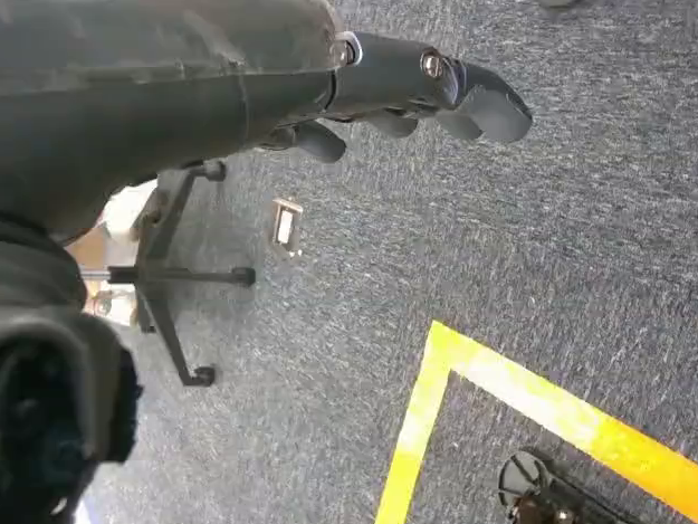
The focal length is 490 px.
### So how far away from us is point (623, 196) in this picture? (in cm) Answer in JSON.
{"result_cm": 51.4}

### Estimate depth: point (470, 329). (in cm) Answer in JSON.
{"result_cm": 66.1}

### distance camera point (195, 308)
(in cm) Answer in JSON.
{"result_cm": 128.0}

### Kindly provide the distance between point (268, 273) and point (154, 213). (in cm) Answer in JSON.
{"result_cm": 44.7}

### Estimate the distance that separates point (423, 475) and point (623, 196). (in cm) Answer in JSON.
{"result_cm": 48.2}

